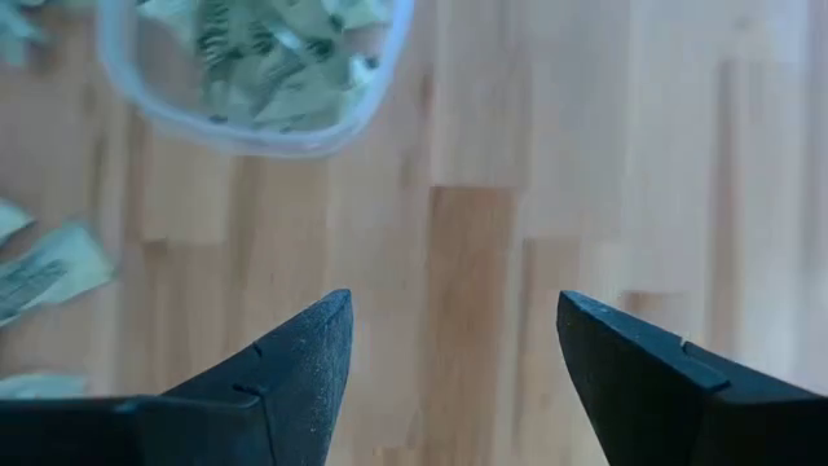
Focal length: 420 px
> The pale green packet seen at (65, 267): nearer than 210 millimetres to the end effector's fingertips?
Yep
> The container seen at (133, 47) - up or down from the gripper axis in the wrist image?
Up
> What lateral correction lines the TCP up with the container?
Left by 133 millimetres
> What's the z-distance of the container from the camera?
Around 178 millimetres
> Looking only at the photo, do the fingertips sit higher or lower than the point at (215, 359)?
Higher
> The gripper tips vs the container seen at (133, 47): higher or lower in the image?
Lower
